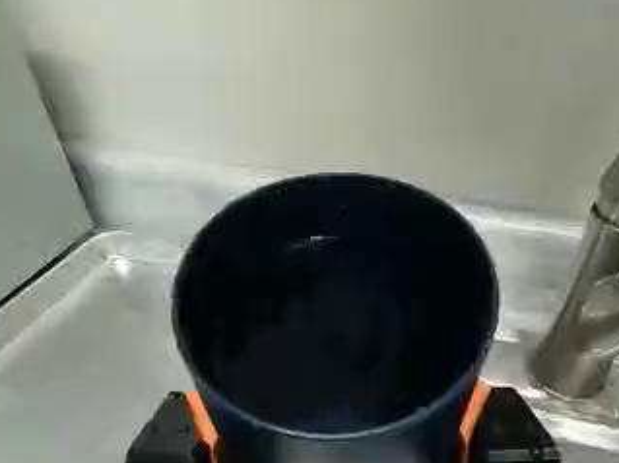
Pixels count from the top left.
Say the depth of the tray at pixel x=18, y=413. Report lengths in cm. Leave out the unit. 36.4
Give me the range from the camera to the spot at x=241, y=99. Report lengths in cm. Leave out the unit. 45.3
How far away from the viewer does the spot at x=18, y=123 sit? Report lengths in cm. Leave out the unit. 42.8
Could you estimate how far the spot at x=2, y=229 is from the camera? Report lengths in cm. Leave out the unit. 42.6
How far off is the spot at x=585, y=378 from the tray at pixel x=18, y=413? Report lengths in cm. Leave out the unit. 43.3
